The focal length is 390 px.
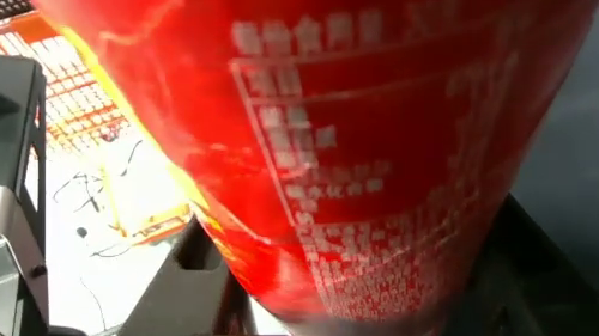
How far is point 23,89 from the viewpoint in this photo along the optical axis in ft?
1.515

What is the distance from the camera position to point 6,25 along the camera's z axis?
0.617 metres

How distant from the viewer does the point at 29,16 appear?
0.613 meters

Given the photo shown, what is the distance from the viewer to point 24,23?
0.620 m

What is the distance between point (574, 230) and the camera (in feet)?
0.526

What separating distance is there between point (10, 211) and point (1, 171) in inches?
1.93

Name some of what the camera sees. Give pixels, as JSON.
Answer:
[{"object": "red can", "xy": [352, 129]}]

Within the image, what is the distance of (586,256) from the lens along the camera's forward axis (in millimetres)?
154

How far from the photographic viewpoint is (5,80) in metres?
0.459

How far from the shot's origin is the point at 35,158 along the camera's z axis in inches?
17.03

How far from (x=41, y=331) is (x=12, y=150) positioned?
0.180 meters

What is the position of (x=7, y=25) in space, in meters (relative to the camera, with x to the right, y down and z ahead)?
(-0.435, -0.214, 0.617)

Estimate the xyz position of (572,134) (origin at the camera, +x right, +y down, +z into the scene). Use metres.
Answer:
(0.135, -0.017, 0.184)
